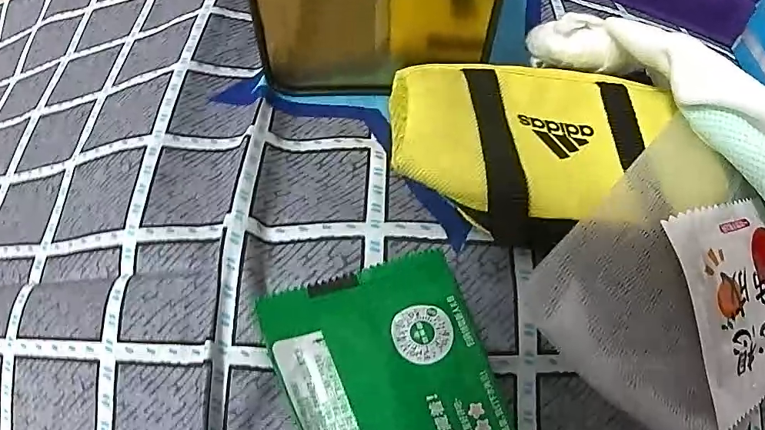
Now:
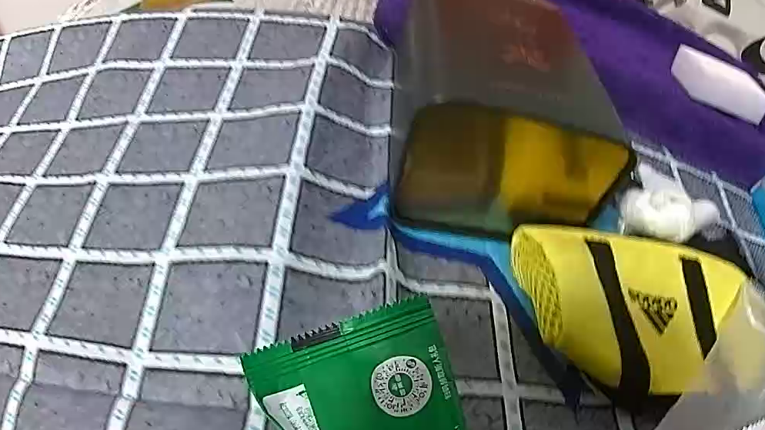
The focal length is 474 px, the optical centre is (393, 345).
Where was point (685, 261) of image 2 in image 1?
[604, 87]
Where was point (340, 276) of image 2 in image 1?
[214, 147]
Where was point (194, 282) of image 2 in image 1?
[89, 177]
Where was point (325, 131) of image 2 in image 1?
[219, 28]
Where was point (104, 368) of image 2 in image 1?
[18, 264]
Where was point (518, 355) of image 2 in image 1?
[394, 196]
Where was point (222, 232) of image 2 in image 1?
[116, 131]
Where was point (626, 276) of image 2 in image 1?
[517, 102]
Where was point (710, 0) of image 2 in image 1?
out of view
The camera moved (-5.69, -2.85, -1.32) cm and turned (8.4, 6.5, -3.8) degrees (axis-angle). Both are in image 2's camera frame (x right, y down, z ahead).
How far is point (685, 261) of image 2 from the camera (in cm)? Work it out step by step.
Same point in image 1: (604, 87)
Lens distortion: too large to triangulate
Depth ≈ 16.3 cm
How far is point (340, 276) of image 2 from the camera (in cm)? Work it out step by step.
Same point in image 1: (214, 147)
Lens distortion: too large to triangulate
Depth ≈ 15.9 cm
